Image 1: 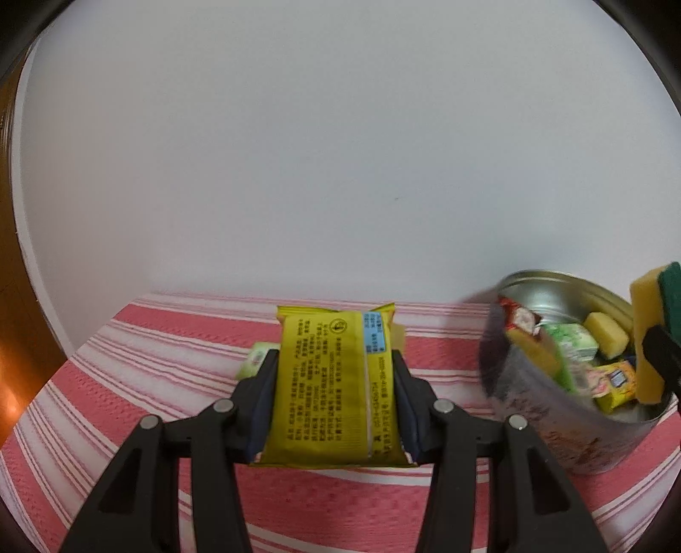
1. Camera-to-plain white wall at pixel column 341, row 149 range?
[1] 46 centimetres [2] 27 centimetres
2
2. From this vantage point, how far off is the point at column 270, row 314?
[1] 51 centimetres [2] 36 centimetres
2
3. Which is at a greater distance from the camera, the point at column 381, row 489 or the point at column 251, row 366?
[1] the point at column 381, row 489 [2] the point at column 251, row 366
2
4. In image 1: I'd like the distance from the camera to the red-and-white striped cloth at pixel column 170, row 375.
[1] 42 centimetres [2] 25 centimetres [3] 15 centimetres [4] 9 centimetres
2
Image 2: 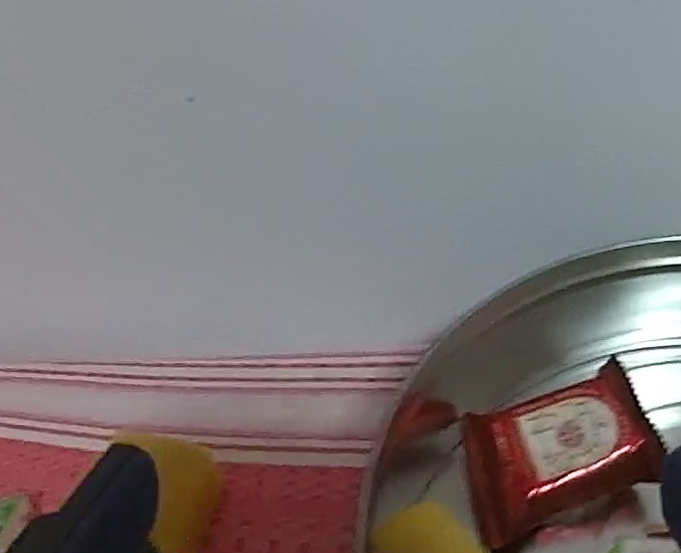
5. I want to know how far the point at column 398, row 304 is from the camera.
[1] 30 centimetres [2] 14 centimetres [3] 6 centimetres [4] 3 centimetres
1
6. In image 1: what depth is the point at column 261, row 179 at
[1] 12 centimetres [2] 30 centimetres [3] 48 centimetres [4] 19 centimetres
2
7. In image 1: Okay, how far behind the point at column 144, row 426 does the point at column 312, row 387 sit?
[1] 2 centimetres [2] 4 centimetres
2
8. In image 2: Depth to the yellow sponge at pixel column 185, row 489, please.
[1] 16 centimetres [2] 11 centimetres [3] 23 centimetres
3
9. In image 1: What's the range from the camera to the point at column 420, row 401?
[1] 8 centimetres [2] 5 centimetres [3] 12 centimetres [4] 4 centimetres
1
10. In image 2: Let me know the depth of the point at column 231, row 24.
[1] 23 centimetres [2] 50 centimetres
1
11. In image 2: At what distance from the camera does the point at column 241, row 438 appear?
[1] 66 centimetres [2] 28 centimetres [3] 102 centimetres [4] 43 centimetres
2
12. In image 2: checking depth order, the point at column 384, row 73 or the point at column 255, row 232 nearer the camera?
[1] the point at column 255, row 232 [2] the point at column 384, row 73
2
